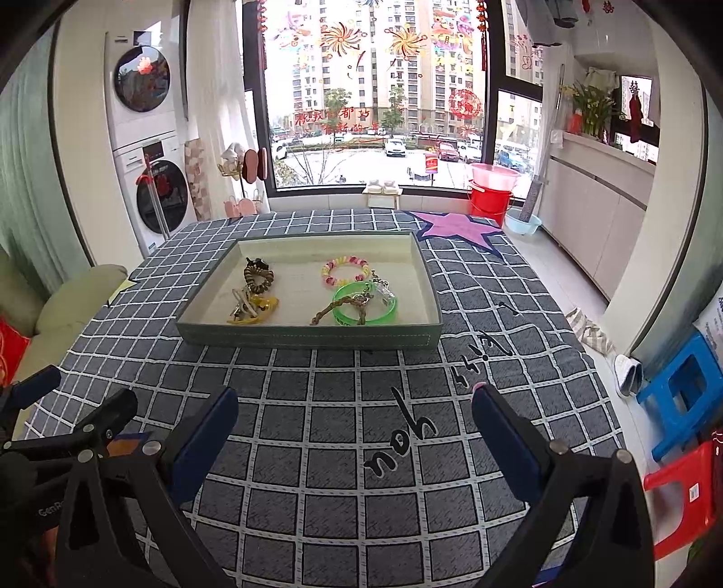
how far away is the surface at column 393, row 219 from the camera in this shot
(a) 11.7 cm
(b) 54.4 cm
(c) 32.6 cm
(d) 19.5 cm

(b)

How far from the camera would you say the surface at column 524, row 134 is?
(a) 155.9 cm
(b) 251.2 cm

(a)

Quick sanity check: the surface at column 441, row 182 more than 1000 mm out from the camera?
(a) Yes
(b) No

(a)

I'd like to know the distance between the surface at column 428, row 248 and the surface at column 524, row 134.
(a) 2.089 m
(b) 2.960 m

(a)

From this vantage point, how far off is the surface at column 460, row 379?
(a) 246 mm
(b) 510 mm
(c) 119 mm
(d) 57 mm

(a)

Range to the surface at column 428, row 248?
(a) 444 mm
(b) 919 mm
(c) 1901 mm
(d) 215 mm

(a)

